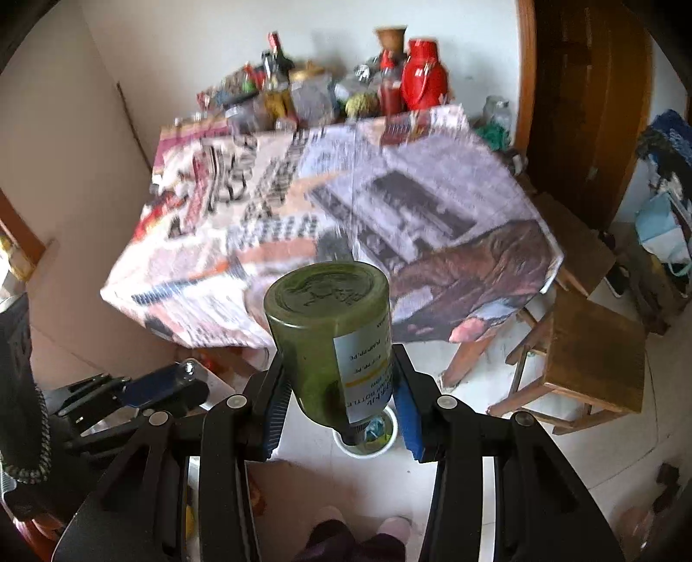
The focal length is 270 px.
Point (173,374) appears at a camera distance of 15.4 centimeters.
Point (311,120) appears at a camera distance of 55.9 centimeters.
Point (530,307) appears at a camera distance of 88.2 centimeters.
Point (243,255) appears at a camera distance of 34.2 centimeters.
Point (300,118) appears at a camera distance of 55.9 centimeters.
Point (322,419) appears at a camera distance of 9.6 centimeters.
